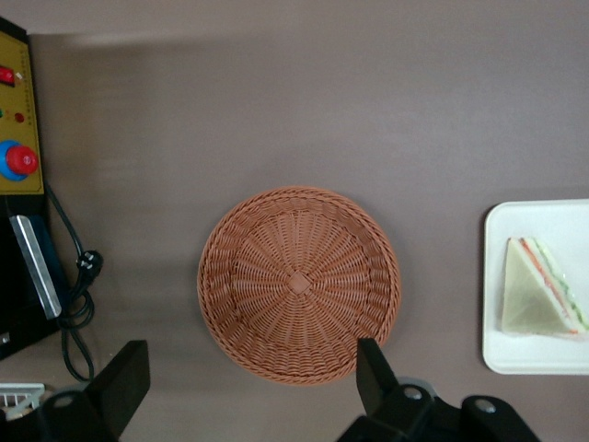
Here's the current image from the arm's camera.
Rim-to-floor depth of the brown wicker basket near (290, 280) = 1.8 inches
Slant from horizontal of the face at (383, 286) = 53°
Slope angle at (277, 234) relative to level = 2°
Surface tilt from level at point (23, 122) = 90°
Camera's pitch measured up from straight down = 7°
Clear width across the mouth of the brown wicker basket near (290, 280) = 10.8 inches
